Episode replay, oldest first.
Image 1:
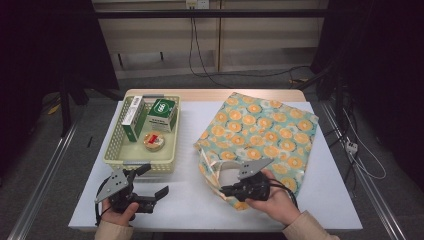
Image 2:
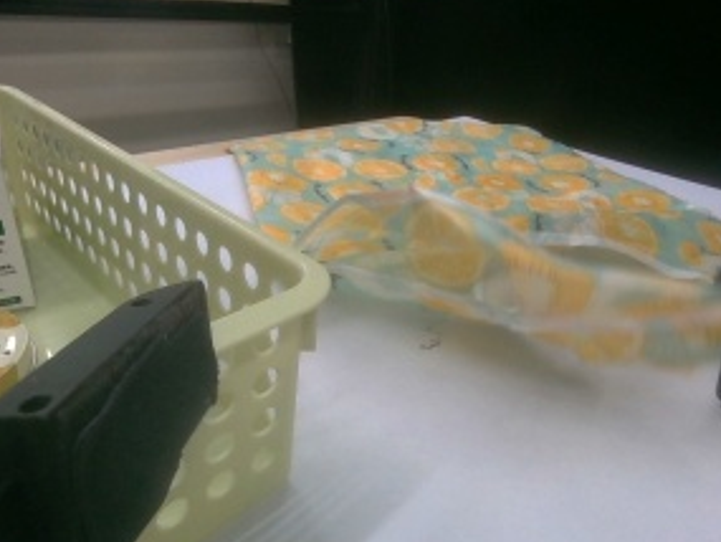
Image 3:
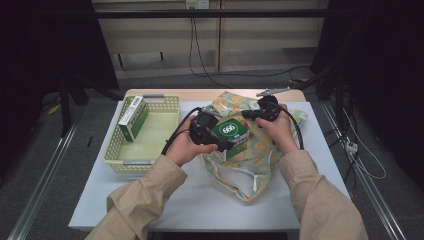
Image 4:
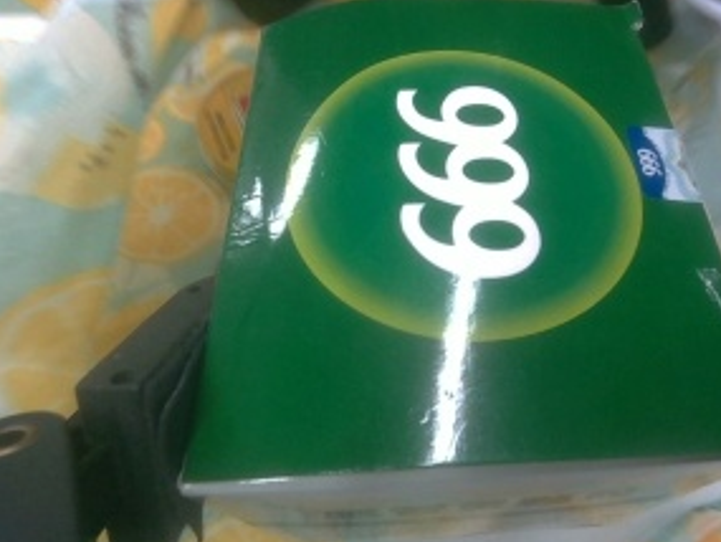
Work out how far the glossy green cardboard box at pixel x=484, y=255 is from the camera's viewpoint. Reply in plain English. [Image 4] Approximately 0.071 metres.
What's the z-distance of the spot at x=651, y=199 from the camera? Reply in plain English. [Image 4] The depth is 0.073 metres.
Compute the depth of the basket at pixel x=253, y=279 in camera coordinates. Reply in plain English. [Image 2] 0.187 metres or so.
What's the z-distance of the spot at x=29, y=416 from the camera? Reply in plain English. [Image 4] 0.066 metres from the camera.
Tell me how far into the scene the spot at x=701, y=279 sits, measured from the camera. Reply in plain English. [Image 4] It's about 0.068 metres away.
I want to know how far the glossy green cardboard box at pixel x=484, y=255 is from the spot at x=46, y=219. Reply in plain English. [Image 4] The distance is about 0.210 metres.
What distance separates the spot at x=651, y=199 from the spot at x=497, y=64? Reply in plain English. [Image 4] Roughly 0.032 metres.
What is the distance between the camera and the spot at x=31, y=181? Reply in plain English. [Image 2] Somewhere near 0.324 metres.
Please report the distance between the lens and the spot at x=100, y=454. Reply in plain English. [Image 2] About 0.064 metres from the camera.
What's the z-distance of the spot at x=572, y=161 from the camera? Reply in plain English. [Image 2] The camera is 0.541 metres from the spot at x=572, y=161.
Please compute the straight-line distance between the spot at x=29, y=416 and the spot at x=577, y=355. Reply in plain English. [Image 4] The distance is about 0.064 metres.
